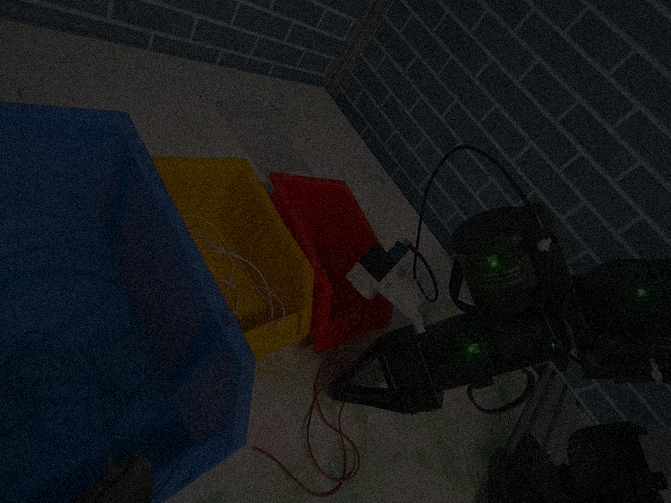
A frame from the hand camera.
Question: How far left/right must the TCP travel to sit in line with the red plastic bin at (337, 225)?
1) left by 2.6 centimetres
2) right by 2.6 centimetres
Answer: 2

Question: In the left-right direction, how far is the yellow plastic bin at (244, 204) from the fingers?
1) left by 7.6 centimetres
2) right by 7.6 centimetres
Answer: 1

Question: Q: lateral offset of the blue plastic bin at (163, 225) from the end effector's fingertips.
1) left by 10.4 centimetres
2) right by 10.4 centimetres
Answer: 1

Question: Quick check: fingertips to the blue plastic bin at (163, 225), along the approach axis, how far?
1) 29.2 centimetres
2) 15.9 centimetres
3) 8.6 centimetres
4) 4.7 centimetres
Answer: 2

